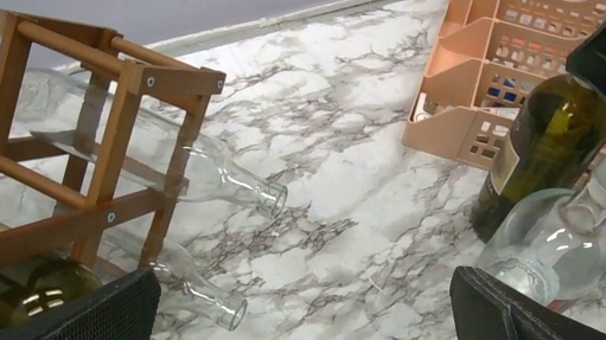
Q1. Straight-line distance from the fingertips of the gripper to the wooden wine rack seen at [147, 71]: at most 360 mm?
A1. Yes

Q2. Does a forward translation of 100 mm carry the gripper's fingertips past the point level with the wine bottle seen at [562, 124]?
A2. No

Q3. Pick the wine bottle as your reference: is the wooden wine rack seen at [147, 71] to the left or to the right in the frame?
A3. Left

